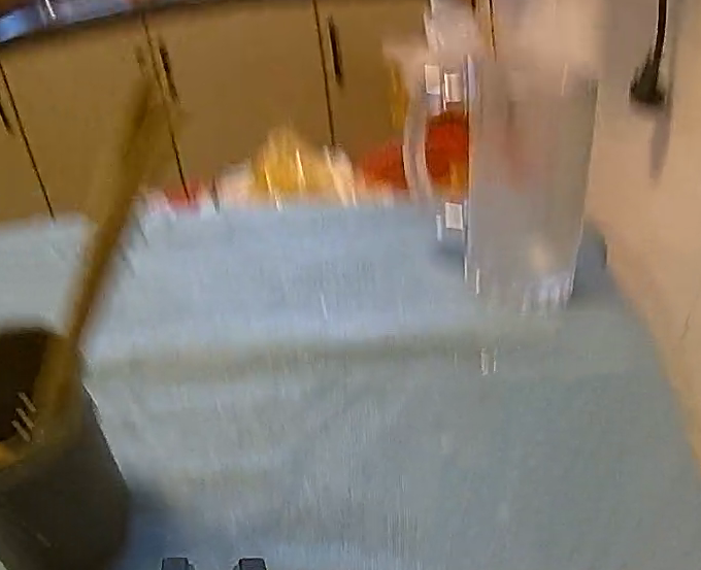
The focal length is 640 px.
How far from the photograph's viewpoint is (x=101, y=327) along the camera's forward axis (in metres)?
0.399

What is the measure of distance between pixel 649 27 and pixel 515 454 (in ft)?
1.504

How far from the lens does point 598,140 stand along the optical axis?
0.716 meters

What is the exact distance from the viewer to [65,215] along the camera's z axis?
1.507 metres

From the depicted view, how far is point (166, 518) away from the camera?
0.275m

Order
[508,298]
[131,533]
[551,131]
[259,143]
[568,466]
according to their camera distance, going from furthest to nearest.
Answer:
[259,143], [508,298], [551,131], [568,466], [131,533]

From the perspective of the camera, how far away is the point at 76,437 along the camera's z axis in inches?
8.88

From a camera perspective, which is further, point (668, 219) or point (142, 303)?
point (668, 219)

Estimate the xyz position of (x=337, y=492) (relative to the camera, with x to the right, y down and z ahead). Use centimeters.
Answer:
(-0.4, 9.7, 29.0)

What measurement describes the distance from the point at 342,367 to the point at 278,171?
1.539 ft

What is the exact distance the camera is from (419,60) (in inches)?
44.40

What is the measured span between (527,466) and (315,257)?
223 mm

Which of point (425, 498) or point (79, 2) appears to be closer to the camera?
point (425, 498)

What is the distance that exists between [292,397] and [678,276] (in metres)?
0.405

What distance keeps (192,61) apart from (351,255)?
102.3cm

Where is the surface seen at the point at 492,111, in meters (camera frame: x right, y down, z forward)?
(0.084, -0.101, 0.352)

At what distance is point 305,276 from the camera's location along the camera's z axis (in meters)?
0.439

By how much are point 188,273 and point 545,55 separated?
679 millimetres

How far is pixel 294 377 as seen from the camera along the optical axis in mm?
355

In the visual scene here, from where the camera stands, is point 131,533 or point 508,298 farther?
point 508,298

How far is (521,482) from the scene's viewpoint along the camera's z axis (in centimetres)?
29.4

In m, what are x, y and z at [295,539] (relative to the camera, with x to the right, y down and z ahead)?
(-0.022, 0.113, 0.268)

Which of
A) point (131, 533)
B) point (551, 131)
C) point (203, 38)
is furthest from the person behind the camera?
point (203, 38)
